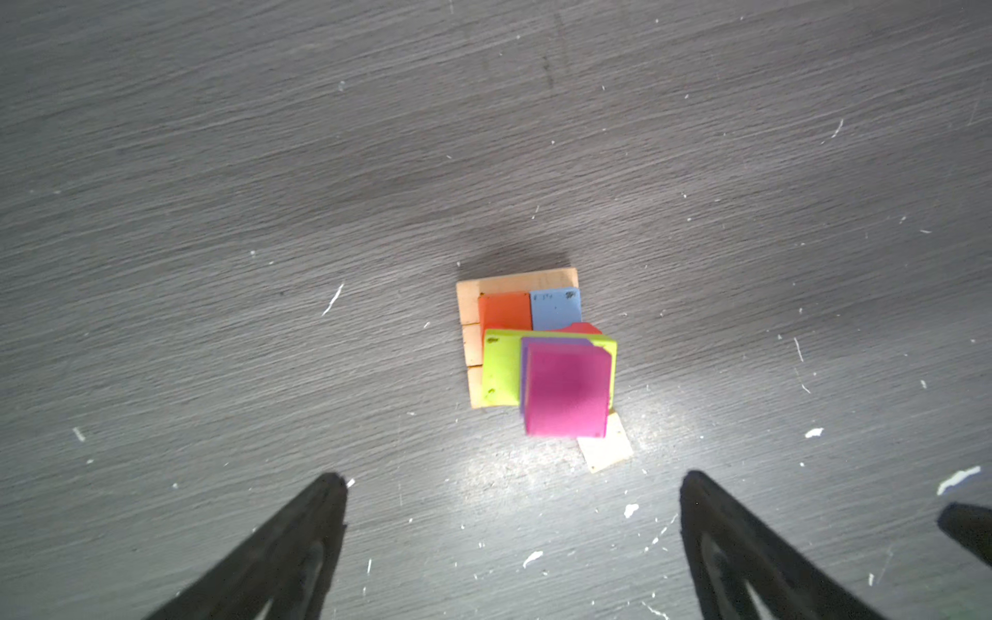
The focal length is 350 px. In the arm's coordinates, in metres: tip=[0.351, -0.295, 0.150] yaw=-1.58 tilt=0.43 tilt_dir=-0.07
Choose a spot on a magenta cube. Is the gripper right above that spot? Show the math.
Magenta cube: pixel (566, 397)
Going straight down, the gripper lands at: (498, 412)
Offset right in the picture ≈ 0.025 m
Offset up in the picture ≈ 0.015 m
Picture right, in the arm's axes = (cos(yaw), sin(yaw)) = (cos(-1.58), sin(-1.58)) = (-0.009, -1.000)
Picture up, in the arm's axes = (-sin(yaw), cos(yaw)) = (1.000, -0.009)
Move = offset right × picture right + offset up × picture up = 0.025 × (-0.009, -1.000) + 0.015 × (1.000, -0.009) = (0.015, -0.025) m
Goal = tip + move = (0.351, -0.295) + (0.015, -0.025) = (0.366, -0.320) m
Distance to move = √(0.015² + (-0.025)²) = 0.029 m
Lined up (within 0.02 m)? 0.029 ≥ 0.02, so no
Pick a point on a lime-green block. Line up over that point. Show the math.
Lime-green block: pixel (501, 354)
Going straight down, the gripper lands at: (498, 412)
Offset right in the picture ≈ 0.002 m
Offset up in the picture ≈ 0.025 m
Picture right, in the arm's axes = (cos(yaw), sin(yaw)) = (cos(-1.58), sin(-1.58)) = (-0.009, -1.000)
Picture up, in the arm's axes = (-sin(yaw), cos(yaw)) = (1.000, -0.009)
Move = offset right × picture right + offset up × picture up = 0.002 × (-0.009, -1.000) + 0.025 × (1.000, -0.009) = (0.025, -0.002) m
Goal = tip + move = (0.351, -0.295) + (0.025, -0.002) = (0.376, -0.297) m
Distance to move = √(0.025² + (-0.002)²) = 0.025 m
Lined up already (within 0.02 m)? 0.025 ≥ 0.02, so no
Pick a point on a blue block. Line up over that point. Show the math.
Blue block: pixel (556, 304)
Going straight down, the gripper lands at: (498, 412)
Offset right in the picture ≈ 0.035 m
Offset up in the picture ≈ 0.042 m
Picture right, in the arm's axes = (cos(yaw), sin(yaw)) = (cos(-1.58), sin(-1.58)) = (-0.009, -1.000)
Picture up, in the arm's axes = (-sin(yaw), cos(yaw)) = (1.000, -0.009)
Move = offset right × picture right + offset up × picture up = 0.035 × (-0.009, -1.000) + 0.042 × (1.000, -0.009) = (0.042, -0.035) m
Goal = tip + move = (0.351, -0.295) + (0.042, -0.035) = (0.393, -0.330) m
Distance to move = √(0.042² + (-0.035)²) = 0.055 m
Lined up already (within 0.02 m)? 0.055 ≥ 0.02, so no
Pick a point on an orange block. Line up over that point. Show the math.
Orange block: pixel (504, 311)
Going straight down, the gripper lands at: (498, 412)
Offset right in the picture ≈ 0.005 m
Offset up in the picture ≈ 0.039 m
Picture right, in the arm's axes = (cos(yaw), sin(yaw)) = (cos(-1.58), sin(-1.58)) = (-0.009, -1.000)
Picture up, in the arm's axes = (-sin(yaw), cos(yaw)) = (1.000, -0.009)
Move = offset right × picture right + offset up × picture up = 0.005 × (-0.009, -1.000) + 0.039 × (1.000, -0.009) = (0.039, -0.005) m
Goal = tip + move = (0.351, -0.295) + (0.039, -0.005) = (0.390, -0.300) m
Distance to move = √(0.039² + (-0.005)²) = 0.039 m
Lined up already (within 0.02 m)? 0.039 ≥ 0.02, so no
